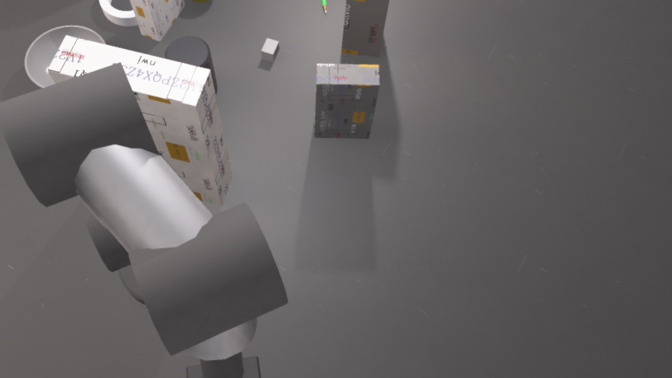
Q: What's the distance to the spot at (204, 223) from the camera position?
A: The depth is 0.567m.
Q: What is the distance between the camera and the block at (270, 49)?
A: 1.175m, roughly.
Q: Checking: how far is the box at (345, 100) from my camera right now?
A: That's 1.022m.
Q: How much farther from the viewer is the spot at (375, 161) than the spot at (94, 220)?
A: About 0.336m.
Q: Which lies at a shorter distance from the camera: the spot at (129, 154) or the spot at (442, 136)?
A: That's the spot at (129, 154).
